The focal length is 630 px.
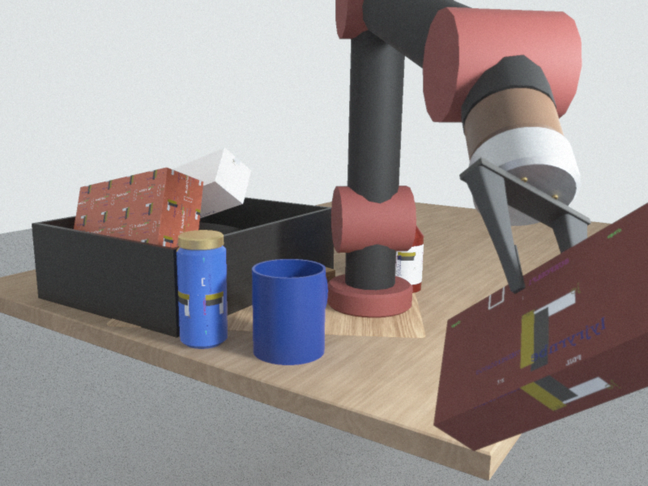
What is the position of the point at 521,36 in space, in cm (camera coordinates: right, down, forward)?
(16.4, -17.2, 52.3)

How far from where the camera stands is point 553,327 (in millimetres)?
386

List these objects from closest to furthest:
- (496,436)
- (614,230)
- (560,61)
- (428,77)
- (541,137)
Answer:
(614,230), (496,436), (541,137), (560,61), (428,77)

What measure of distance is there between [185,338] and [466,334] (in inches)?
17.22

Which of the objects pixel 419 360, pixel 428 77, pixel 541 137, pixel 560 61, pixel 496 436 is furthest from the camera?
pixel 419 360

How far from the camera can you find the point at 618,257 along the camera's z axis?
37.4 centimetres

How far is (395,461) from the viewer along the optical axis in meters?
2.01

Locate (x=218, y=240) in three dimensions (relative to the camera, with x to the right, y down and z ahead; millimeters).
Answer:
(-130, -2, 776)

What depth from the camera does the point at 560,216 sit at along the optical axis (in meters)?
0.49

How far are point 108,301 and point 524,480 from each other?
1515mm

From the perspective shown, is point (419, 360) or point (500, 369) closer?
point (500, 369)

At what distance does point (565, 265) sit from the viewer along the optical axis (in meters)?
0.41

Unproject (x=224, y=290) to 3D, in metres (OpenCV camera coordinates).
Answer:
(-0.126, 0.060, 0.798)

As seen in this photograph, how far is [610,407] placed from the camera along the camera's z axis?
7.825ft

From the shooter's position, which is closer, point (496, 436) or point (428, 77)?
point (496, 436)

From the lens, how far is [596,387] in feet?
1.19

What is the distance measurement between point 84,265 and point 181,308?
0.21 m

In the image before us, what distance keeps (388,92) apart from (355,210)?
16.8 centimetres

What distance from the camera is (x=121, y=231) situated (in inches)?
36.17

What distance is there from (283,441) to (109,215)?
1.38 meters

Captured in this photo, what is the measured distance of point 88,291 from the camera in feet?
3.01

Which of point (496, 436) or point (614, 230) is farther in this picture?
point (496, 436)

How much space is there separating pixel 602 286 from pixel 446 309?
0.60m
